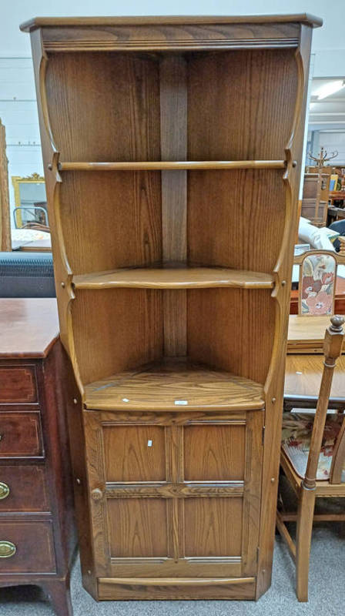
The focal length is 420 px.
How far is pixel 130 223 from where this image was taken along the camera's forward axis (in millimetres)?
1375

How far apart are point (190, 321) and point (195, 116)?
67cm

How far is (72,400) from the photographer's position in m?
1.26

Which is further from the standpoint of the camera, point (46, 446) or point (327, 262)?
point (327, 262)

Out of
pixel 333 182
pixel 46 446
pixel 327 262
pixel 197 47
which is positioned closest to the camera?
pixel 197 47

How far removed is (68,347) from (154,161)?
0.65 m

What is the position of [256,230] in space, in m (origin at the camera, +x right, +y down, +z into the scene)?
(0.25, -0.23, 1.25)

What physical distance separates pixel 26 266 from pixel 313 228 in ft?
10.8

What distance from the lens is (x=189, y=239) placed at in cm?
143

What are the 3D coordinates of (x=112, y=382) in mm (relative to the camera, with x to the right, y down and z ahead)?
(-196, 241, 1369)

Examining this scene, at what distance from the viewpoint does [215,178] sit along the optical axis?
4.34 ft

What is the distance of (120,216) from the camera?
1349 mm

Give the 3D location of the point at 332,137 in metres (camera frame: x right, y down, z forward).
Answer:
(4.40, -4.69, 11.60)

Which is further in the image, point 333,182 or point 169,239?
point 333,182

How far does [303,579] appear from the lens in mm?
1400

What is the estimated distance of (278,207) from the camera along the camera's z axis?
3.88 ft

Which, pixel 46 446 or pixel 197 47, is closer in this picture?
pixel 197 47

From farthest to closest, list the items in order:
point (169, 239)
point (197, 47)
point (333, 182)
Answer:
point (333, 182) > point (169, 239) > point (197, 47)

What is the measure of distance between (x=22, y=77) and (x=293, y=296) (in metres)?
3.23

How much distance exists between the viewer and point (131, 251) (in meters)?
1.40

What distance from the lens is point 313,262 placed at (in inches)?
86.6

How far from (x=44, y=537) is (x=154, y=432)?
47 centimetres

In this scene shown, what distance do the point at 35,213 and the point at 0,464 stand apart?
3988mm
